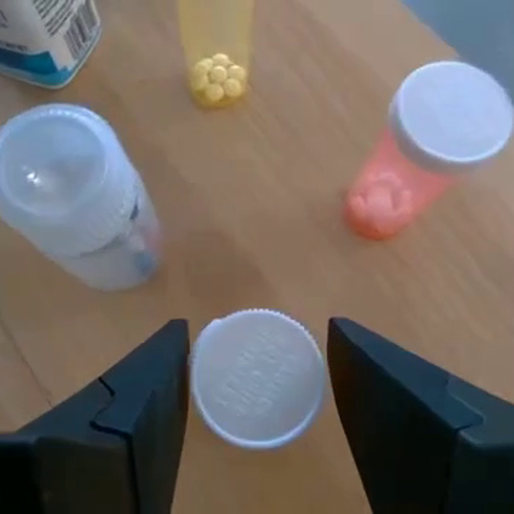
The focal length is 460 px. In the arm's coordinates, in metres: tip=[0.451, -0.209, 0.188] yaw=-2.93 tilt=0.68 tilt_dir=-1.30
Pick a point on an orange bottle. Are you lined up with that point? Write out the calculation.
Orange bottle: at (253, 379)
Where the gripper would land, going straight down: (265, 335)
Error right in the picture ≈ -0.003 m
Error up in the picture ≈ -0.012 m
Picture right, in the arm's axes = (cos(yaw), sin(yaw)) = (cos(-2.93), sin(-2.93)) = (-0.978, -0.210)
Picture up, in the arm's axes = (-sin(yaw), cos(yaw)) = (0.210, -0.978)
Move = error right × picture right + error up × picture up = -0.003 × (-0.978, -0.210) + (-0.012) × (0.210, -0.978) = (0.000, 0.012) m
Goal = tip + move = (0.451, -0.209) + (0.000, 0.012) = (0.451, -0.197) m
Distance to move = √(0.000² + 0.012²) = 0.012 m
Lined up (within 0.02 m)? 0.012 < 0.02, so yes
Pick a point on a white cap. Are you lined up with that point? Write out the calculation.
White cap: at (427, 143)
Where the gripper would land, going straight down: (265, 335)
Error right in the picture ≈ 0.036 m
Error up in the picture ≈ 0.039 m
Picture right, in the arm's axes = (cos(yaw), sin(yaw)) = (cos(-2.93), sin(-2.93)) = (-0.978, -0.210)
Picture up, in the arm's axes = (-sin(yaw), cos(yaw)) = (0.210, -0.978)
Move = error right × picture right + error up × picture up = 0.036 × (-0.978, -0.210) + 0.039 × (0.210, -0.978) = (-0.027, -0.046) m
Goal = tip + move = (0.451, -0.209) + (-0.027, -0.046) = (0.424, -0.255) m
Distance to move = √((-0.027)² + (-0.046)²) = 0.053 m
Lined up (within 0.02 m)? 0.053 ≥ 0.02, so no
